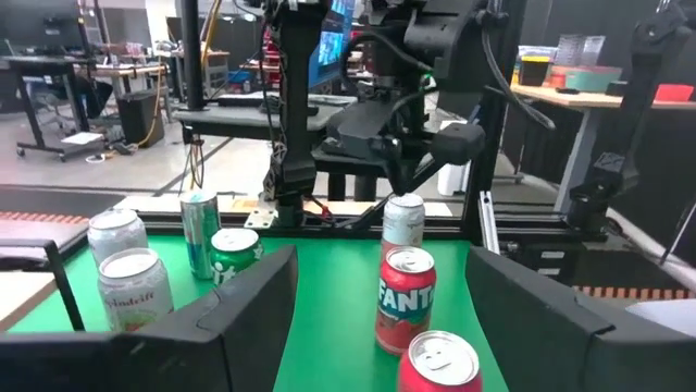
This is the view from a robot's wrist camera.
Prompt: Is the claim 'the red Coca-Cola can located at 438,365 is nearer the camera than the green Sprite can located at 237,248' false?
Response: No

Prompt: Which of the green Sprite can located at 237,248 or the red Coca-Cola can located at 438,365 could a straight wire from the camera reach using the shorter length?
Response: The red Coca-Cola can

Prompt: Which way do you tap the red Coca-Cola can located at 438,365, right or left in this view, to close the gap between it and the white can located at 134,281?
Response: Left

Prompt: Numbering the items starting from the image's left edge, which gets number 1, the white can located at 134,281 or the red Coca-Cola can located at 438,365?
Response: The white can

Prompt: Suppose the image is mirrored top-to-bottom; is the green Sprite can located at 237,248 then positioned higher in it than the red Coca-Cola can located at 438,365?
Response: No

